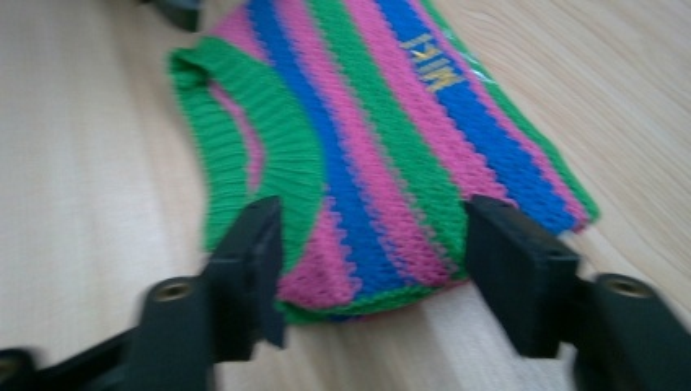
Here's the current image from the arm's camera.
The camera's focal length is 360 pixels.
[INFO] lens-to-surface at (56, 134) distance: 16 cm.
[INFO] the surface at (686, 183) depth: 16 cm.
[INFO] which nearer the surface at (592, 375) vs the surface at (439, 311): The surface at (592, 375).
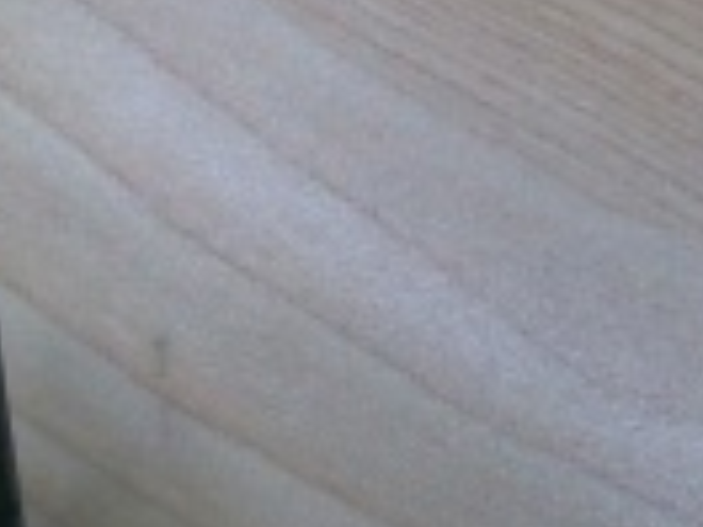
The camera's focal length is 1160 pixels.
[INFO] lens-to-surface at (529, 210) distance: 11 cm.
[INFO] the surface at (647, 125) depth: 12 cm.
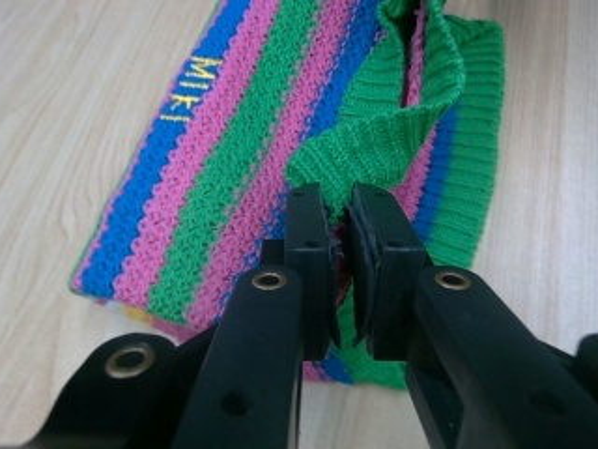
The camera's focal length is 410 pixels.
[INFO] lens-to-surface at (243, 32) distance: 16 cm.
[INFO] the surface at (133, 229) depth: 12 cm.
